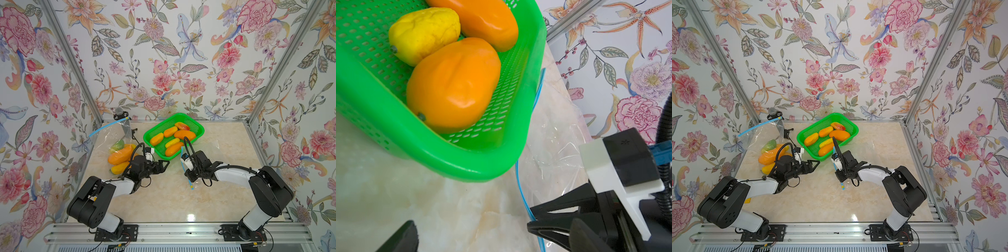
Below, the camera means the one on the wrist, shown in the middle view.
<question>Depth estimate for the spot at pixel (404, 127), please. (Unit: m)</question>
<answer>0.078</answer>
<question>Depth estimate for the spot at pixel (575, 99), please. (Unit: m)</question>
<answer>0.751</answer>
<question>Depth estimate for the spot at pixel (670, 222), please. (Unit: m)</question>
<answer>0.173</answer>
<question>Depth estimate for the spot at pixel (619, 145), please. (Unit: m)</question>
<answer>0.139</answer>
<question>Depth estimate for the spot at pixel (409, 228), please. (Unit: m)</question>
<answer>0.085</answer>
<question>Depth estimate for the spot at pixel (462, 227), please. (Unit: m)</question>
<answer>0.184</answer>
